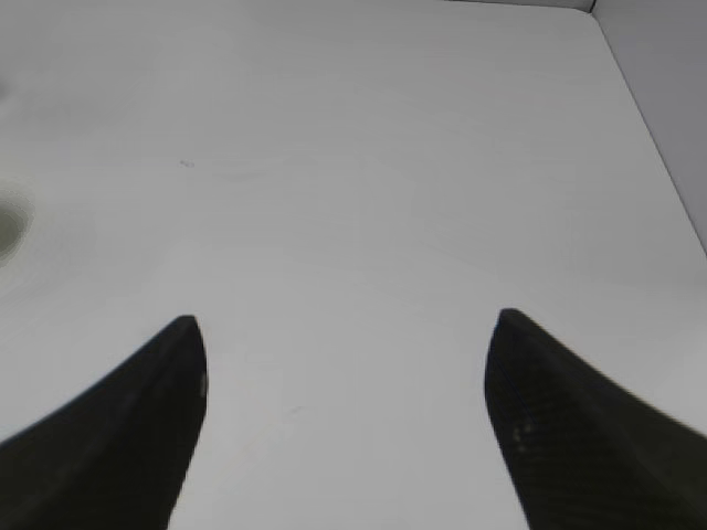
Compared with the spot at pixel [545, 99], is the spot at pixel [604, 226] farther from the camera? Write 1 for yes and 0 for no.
0

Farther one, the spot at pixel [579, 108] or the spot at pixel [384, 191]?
The spot at pixel [579, 108] is further.

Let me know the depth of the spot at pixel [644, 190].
0.448 m or so.

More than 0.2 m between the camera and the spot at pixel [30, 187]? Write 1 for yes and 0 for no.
1

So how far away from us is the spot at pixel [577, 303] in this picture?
Close to 0.379 m.

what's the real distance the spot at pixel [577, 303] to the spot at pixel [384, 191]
approx 0.164 m

